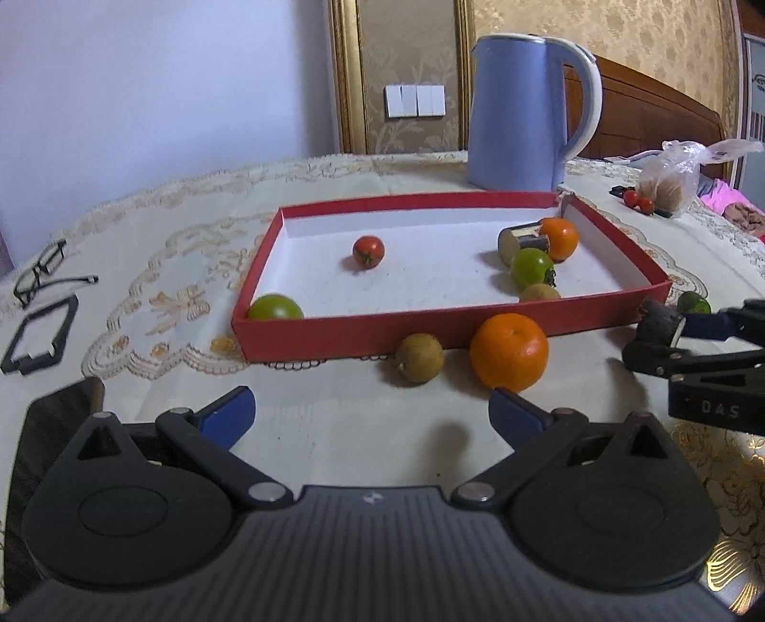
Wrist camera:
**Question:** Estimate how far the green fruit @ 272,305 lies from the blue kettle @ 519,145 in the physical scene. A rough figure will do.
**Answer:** roughly 38 centimetres

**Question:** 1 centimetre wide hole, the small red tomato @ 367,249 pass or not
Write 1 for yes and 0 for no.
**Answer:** 0

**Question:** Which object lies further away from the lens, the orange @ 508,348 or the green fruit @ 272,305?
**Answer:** the green fruit

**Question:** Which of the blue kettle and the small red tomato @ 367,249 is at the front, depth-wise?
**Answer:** the small red tomato

